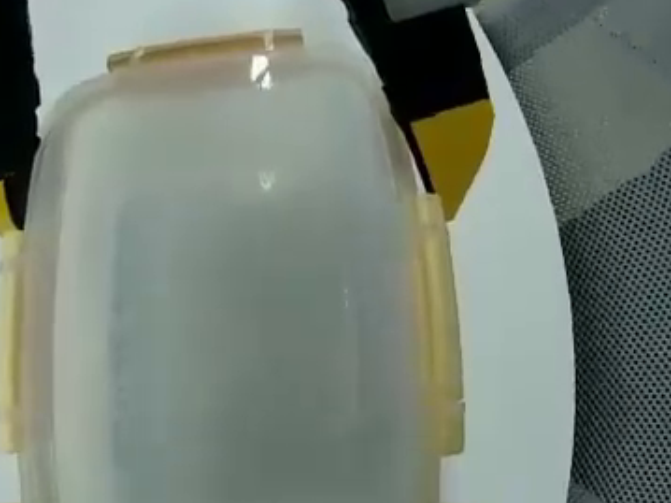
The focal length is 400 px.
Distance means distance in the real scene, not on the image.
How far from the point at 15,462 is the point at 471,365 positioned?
0.213 metres

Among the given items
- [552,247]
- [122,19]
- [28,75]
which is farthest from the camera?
[122,19]

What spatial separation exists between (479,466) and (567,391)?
0.058 meters

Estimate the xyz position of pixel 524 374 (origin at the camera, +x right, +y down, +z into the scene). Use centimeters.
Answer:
(8.7, 4.9, 15.8)

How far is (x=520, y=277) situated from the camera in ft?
0.565

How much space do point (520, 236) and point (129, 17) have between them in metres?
0.266

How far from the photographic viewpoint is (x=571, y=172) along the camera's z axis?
8.71 inches

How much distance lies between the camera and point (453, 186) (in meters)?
0.102

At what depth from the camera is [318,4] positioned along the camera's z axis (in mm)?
220

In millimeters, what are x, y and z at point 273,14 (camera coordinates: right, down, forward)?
(-28, -149, 213)

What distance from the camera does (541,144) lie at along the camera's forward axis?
0.240 meters

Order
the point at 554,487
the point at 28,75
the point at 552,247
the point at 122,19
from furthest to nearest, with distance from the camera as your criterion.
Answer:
the point at 122,19 → the point at 552,247 → the point at 554,487 → the point at 28,75

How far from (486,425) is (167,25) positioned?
27.7 centimetres

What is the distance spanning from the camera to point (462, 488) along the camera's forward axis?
0.140m

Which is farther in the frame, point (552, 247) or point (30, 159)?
point (552, 247)

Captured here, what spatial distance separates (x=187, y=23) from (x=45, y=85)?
0.097 meters

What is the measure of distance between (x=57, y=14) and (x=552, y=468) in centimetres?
42.8

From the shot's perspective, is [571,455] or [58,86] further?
[58,86]

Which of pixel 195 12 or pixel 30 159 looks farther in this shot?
pixel 195 12

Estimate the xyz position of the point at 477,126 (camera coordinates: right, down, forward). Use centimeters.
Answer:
(3.5, -3.1, 8.8)

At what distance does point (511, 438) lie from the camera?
148mm

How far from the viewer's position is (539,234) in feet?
0.596

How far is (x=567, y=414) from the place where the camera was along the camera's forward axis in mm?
155
